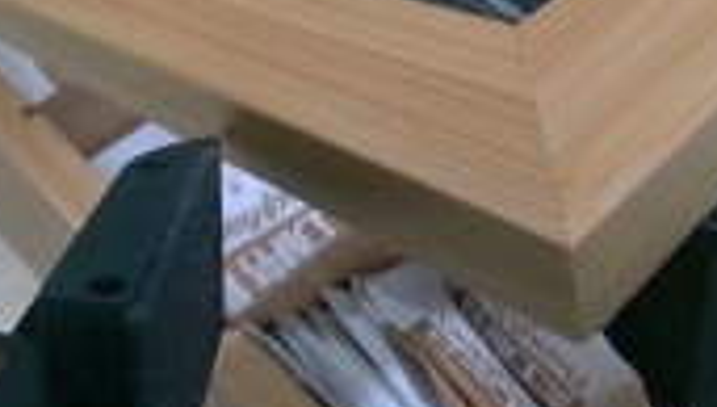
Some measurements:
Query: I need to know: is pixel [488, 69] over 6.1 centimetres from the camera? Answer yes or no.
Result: Yes
